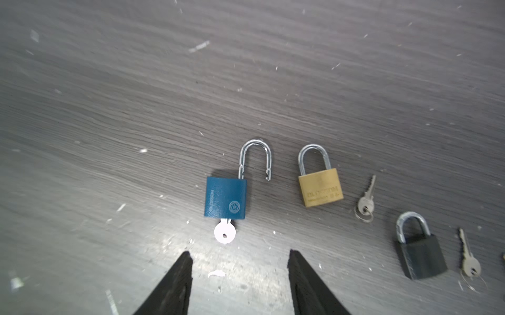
**In a horizontally mirrored copy of this shot, the silver key @ x=224, y=231 sits on which side of the brass padlock @ x=320, y=188, right or left?
A: right
B: left**
A

**Hand placement for shoving the small loose key @ x=366, y=199 toward the gripper: left or right side of it, from the camera's view?
A: right
B: left**
A

**To slide the small loose key @ x=366, y=199 toward the centre of the photo, which side of it should you push on, left or right?
A: left
B: right**
B

**If the blue padlock @ x=226, y=201 should be pushed toward the black padlock @ x=419, y=256, do the fingers go on its left or right side in the camera image?
A: left
B: right**
A

**Is the strip of image to the left of the black padlock @ x=419, y=256 wider than the strip to its right?
A: yes
B: no**
A

**Which side of the brass padlock @ x=320, y=188, left or right from the camera's view, can a gripper come in from sideways with no risk of bumping the blue padlock @ x=226, y=201?
A: right
B: left**
A

